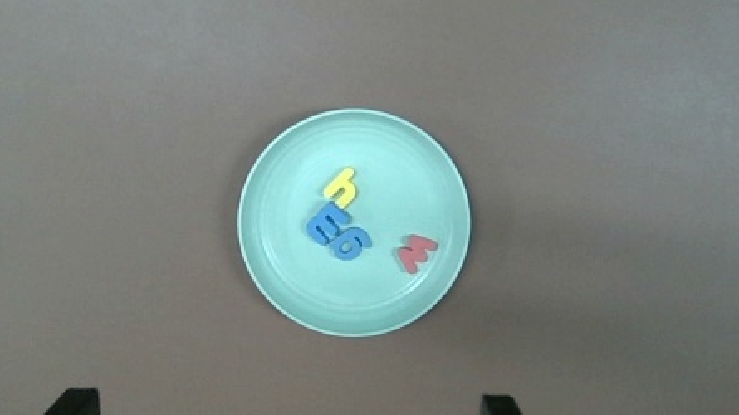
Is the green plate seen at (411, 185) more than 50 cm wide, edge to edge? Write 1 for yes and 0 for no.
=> 0
